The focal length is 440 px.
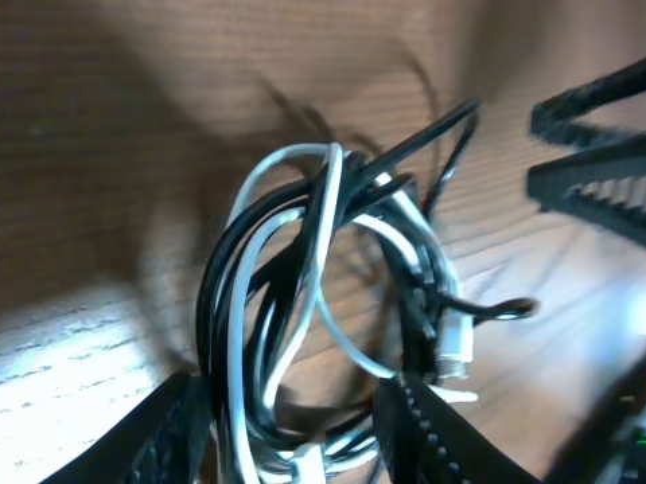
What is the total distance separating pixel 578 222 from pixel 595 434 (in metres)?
0.219

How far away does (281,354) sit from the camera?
132mm

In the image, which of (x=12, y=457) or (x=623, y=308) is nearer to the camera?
(x=12, y=457)

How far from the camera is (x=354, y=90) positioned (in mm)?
160

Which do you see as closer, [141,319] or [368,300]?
[141,319]

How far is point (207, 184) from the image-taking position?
12.7 cm

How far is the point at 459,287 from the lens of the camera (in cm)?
23.1

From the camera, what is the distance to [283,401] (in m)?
0.161

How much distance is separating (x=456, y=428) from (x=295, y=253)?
0.217ft

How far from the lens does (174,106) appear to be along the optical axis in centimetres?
11.7

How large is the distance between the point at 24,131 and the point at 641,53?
431 mm

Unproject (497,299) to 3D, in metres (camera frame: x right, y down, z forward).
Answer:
(0.101, 0.033, 0.260)

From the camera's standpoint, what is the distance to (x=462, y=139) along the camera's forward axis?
0.692 ft

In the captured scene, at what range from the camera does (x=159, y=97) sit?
0.114 meters

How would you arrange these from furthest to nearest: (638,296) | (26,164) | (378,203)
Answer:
(638,296), (378,203), (26,164)

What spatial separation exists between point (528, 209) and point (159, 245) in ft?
0.737

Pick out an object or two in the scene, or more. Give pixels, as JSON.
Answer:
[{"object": "white cable", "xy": [326, 214]}, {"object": "black cable", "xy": [216, 269]}]

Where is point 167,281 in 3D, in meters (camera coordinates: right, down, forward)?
(-0.045, 0.011, 0.124)
